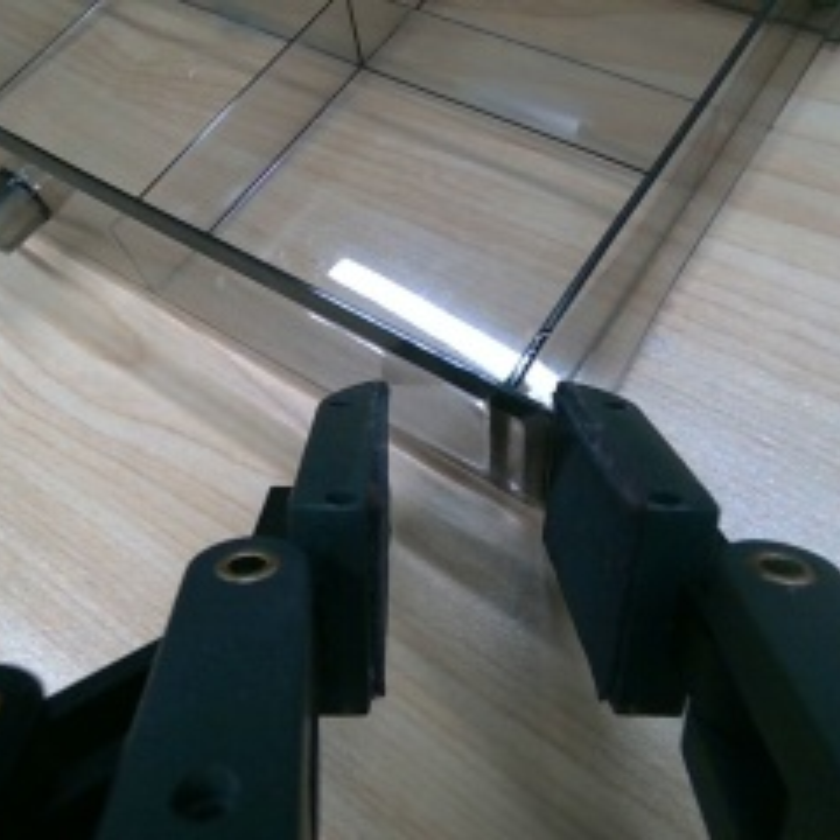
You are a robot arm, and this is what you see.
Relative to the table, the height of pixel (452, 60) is 0.0 centimeters.
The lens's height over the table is 10.8 centimeters.
